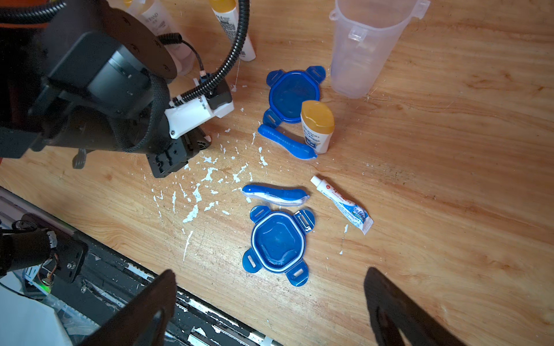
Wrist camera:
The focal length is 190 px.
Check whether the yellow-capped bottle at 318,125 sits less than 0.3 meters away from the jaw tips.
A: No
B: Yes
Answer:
B
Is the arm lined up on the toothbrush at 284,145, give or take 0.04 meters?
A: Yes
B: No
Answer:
A
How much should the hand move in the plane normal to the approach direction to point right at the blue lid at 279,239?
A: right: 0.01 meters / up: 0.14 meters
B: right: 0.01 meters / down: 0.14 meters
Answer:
B
